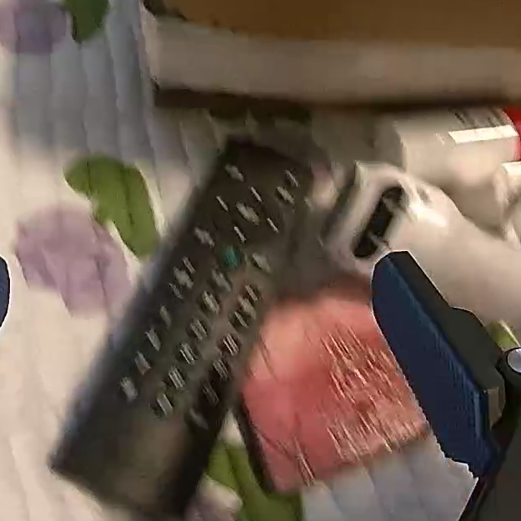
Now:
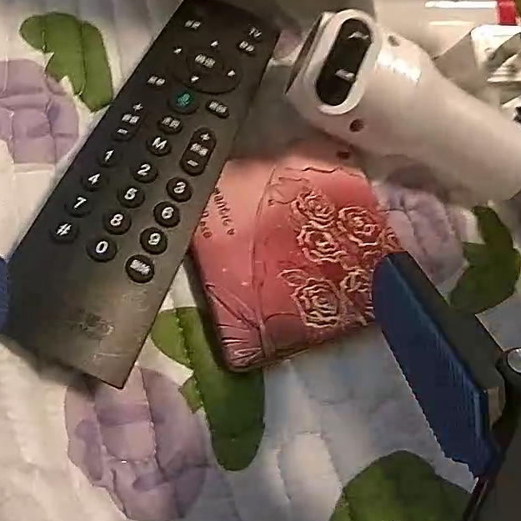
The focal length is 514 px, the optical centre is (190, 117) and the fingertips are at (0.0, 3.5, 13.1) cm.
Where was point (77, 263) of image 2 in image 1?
[138, 413]
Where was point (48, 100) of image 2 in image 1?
[97, 249]
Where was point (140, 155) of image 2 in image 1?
[192, 312]
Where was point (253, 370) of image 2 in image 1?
[293, 493]
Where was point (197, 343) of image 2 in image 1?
[245, 474]
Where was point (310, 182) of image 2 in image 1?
[343, 323]
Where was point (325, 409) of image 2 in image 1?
[355, 520]
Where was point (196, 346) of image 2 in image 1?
[244, 476]
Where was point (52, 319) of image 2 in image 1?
[118, 464]
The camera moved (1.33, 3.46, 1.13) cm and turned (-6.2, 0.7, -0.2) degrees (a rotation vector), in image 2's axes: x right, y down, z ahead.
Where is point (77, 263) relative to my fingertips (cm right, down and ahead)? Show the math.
In image 1: (138, 413)
Lens distortion: too large to triangulate
Depth ≈ 12.6 cm
Right of the camera ≈ -2.9 cm
Down from the camera ≈ 3.7 cm
Offset = (right, down, depth) - fingertips = (-2.9, 3.7, 12.6) - (0.0, 3.5, 13.1) = (-2.9, 0.2, -0.5) cm
Between the fingers? maybe
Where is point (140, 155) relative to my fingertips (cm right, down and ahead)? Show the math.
In image 1: (192, 312)
Lens distortion: too large to triangulate
Depth ≈ 14.9 cm
Right of the camera = (x - centre x) · depth / focal length = (140 - 190) · 14.9 / 514 = -1.4 cm
Down from the camera = (y - centre y) · depth / focal length = (155 - 117) · 14.9 / 514 = 1.1 cm
Offset = (right, down, depth) - fingertips = (-1.4, 1.1, 14.9) - (0.0, 3.5, 13.1) = (-1.4, -2.4, 1.8) cm
Between the fingers? no
